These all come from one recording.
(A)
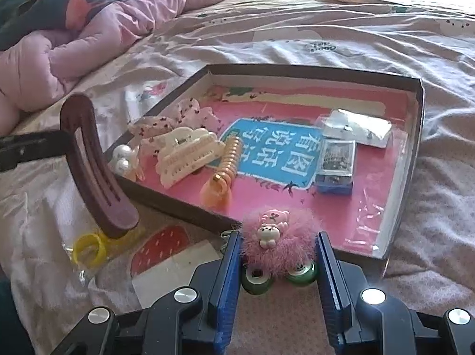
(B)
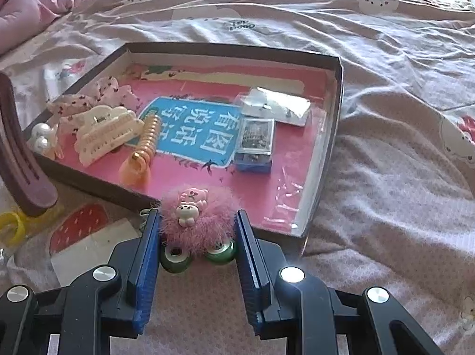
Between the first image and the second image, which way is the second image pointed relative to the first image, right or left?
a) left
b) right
b
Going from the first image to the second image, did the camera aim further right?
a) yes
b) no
a
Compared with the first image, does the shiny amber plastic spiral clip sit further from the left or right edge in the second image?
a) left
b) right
b
